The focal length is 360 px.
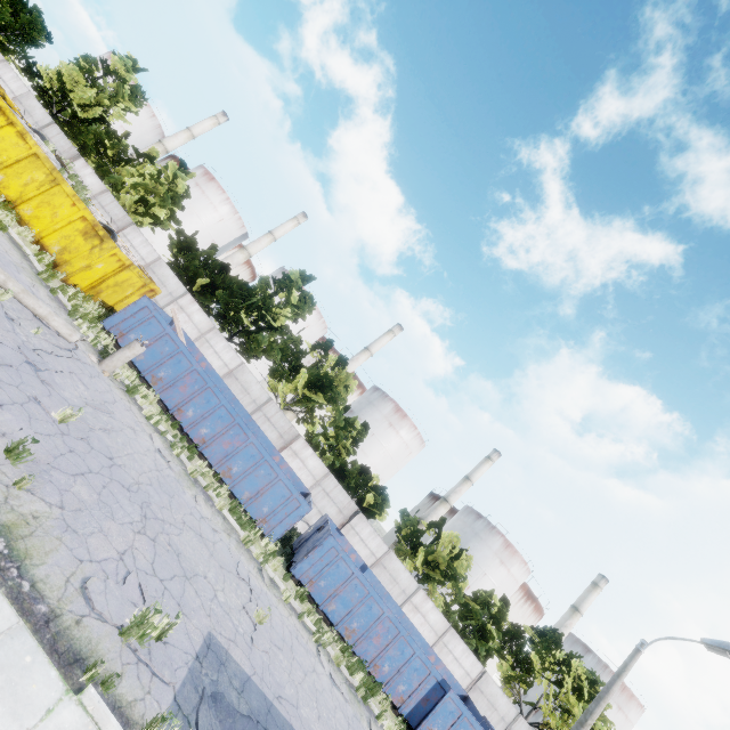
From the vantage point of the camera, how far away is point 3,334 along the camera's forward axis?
845cm

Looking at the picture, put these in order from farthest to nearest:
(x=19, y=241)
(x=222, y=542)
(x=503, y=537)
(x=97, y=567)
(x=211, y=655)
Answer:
(x=503, y=537), (x=19, y=241), (x=222, y=542), (x=211, y=655), (x=97, y=567)

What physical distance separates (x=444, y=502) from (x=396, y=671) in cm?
4171

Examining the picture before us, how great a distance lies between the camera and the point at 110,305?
18.6 m

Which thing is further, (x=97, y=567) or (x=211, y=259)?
(x=211, y=259)

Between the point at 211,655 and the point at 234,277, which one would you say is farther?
the point at 234,277

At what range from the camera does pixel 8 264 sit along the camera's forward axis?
1169cm

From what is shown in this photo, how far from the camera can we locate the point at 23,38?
29.5 metres

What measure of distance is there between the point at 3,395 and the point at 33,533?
10.5 ft

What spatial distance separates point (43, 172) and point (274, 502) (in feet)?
57.6

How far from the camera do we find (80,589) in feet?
18.0

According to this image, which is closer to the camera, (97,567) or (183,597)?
(97,567)

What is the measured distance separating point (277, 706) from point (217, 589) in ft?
9.18

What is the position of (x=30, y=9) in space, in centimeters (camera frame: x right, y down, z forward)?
(-2657, -2820, 2897)

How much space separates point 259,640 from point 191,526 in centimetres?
342

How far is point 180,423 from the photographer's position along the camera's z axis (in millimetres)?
15195

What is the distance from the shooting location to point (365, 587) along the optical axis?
590 inches

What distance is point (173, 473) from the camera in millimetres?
11688

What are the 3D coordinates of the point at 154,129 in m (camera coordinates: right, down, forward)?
(-36.94, -41.34, 64.06)

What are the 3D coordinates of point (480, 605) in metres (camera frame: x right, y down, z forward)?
(8.63, 17.89, 27.20)

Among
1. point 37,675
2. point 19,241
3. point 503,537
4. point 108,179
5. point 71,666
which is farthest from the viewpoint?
point 503,537

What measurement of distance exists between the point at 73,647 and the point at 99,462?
449cm

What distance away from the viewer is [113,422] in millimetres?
10406
